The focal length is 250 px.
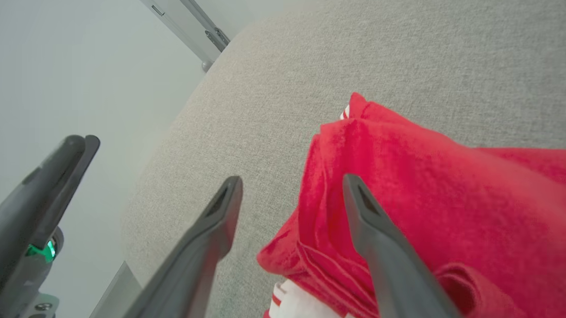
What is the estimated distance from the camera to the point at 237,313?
0.625 feet

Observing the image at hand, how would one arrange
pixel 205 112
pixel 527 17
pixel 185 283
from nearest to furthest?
1. pixel 185 283
2. pixel 527 17
3. pixel 205 112

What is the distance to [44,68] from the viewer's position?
573mm

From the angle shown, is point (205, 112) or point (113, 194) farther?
point (113, 194)

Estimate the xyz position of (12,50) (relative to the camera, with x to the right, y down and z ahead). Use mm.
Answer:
(-571, -231, 512)

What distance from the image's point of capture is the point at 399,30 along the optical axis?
0.224 meters

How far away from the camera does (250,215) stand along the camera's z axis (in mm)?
221

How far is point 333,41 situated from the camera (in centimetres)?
27.4

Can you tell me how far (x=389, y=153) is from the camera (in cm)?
12.2

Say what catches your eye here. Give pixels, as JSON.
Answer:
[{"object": "garment", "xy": [469, 195]}]

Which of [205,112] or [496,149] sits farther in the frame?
[205,112]

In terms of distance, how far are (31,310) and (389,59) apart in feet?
0.956

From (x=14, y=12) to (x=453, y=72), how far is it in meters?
0.801

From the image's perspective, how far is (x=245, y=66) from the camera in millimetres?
384

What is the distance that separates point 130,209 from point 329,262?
380 millimetres

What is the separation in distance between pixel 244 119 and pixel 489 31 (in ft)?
0.755

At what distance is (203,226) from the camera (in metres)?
0.079

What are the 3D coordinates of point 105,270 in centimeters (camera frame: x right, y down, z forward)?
(-54.9, 34.7, 77.3)
